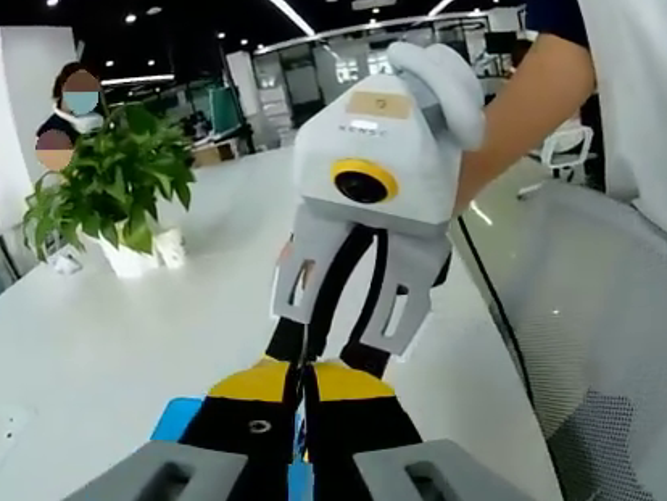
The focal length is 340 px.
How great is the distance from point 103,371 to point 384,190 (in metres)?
0.453

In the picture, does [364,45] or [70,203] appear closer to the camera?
[70,203]

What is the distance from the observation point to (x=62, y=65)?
2.194 m

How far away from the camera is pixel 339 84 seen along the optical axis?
16.013ft

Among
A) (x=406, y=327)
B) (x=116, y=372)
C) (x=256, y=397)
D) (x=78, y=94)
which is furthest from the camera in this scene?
(x=78, y=94)

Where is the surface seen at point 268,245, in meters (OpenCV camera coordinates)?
(-0.126, -0.009, 0.654)

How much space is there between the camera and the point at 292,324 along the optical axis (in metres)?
0.168

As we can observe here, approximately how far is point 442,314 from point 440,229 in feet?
0.845

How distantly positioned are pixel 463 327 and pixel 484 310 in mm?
39

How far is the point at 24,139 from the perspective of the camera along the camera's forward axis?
6.165 ft

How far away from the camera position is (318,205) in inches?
6.73

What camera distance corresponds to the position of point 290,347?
16.4cm

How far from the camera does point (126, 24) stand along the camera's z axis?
288.5 centimetres

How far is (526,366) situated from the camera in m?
0.293

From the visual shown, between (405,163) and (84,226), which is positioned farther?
(84,226)

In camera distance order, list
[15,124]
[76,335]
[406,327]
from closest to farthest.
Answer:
[406,327] → [76,335] → [15,124]

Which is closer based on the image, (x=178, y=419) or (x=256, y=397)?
(x=256, y=397)

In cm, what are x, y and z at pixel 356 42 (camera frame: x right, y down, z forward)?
(43.6, -320.7, 459.4)

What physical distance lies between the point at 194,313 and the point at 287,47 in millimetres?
5251

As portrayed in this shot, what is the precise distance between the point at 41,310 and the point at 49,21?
3.610 meters

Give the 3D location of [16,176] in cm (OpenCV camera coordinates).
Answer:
(-271.5, -54.9, 193.1)

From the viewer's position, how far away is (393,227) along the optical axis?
16.5 centimetres

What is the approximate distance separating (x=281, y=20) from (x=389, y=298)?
553.8 centimetres
